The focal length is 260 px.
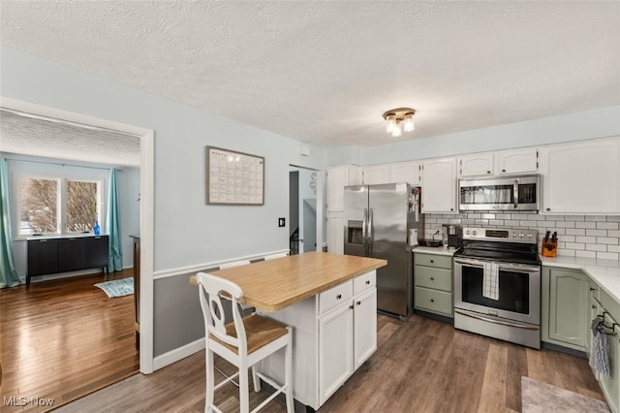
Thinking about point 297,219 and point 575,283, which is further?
point 297,219

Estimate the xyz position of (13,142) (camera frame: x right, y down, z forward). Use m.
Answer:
(-4.35, -0.93, 3.87)

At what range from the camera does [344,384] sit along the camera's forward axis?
7.00ft

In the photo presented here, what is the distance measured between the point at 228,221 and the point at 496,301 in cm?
305

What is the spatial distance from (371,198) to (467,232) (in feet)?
4.28

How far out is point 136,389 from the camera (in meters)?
2.08

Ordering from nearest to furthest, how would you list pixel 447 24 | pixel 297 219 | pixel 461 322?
pixel 447 24 < pixel 461 322 < pixel 297 219

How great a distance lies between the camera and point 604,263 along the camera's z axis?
2.60 meters

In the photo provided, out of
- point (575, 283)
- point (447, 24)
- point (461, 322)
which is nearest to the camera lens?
point (447, 24)

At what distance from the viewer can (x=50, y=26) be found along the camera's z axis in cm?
146

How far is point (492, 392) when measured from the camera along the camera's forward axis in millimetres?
2057

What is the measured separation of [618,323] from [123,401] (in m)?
3.43

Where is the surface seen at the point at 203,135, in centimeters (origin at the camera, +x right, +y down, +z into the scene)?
(-108, -73, 270)

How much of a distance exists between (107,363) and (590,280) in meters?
4.41

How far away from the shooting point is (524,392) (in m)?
2.05

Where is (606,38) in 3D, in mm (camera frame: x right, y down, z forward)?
(1723, -975, 1532)

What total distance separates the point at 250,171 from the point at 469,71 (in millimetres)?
2278

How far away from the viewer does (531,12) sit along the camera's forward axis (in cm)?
133

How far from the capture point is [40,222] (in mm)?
5062

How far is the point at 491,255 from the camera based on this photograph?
3.04 m

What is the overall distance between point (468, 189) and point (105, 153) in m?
5.66

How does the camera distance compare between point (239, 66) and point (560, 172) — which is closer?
point (239, 66)

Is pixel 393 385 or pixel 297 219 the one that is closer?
pixel 393 385
